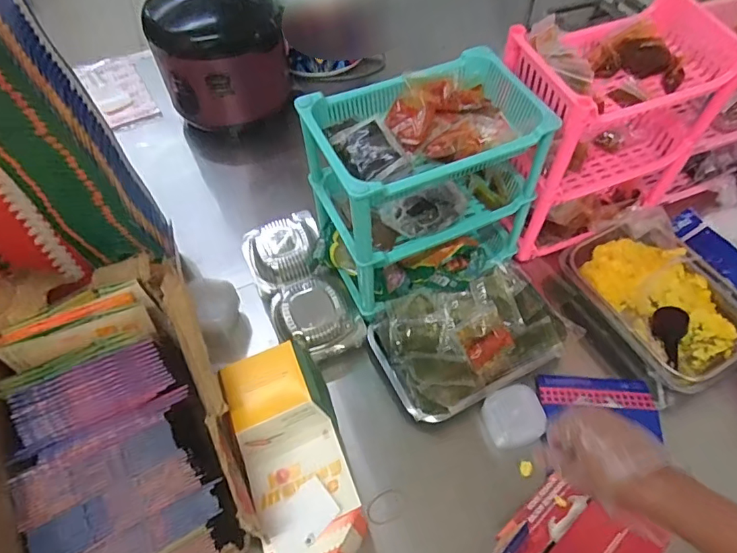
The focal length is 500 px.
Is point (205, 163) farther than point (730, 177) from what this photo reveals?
Yes

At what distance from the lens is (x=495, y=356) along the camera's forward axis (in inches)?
31.22

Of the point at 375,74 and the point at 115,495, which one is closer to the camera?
the point at 115,495

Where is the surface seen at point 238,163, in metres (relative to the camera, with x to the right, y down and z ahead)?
(-0.297, -0.262, 1.191)

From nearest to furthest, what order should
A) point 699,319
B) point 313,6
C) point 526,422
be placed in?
point 526,422 < point 699,319 < point 313,6

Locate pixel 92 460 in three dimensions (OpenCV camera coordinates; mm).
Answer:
(-301, 203, 580)

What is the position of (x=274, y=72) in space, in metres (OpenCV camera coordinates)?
(-0.203, -0.449, 1.122)

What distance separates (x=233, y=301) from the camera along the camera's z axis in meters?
0.846

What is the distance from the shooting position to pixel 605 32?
773mm

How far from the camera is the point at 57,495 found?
56.0cm

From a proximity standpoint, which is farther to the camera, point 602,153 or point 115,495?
point 602,153

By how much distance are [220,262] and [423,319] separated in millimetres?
587

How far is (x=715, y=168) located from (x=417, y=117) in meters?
0.688

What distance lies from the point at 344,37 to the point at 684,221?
2.847 ft

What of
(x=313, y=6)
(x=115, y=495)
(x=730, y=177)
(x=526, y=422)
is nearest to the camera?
(x=115, y=495)

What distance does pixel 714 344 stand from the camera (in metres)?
0.776

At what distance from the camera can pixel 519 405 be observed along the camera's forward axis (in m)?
0.736

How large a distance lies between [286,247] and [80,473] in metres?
0.407

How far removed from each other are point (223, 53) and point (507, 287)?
73.2 centimetres

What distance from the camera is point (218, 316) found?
831mm

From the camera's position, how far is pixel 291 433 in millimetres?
582

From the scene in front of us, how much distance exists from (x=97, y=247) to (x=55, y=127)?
20.8 cm

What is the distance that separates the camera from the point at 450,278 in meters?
0.827
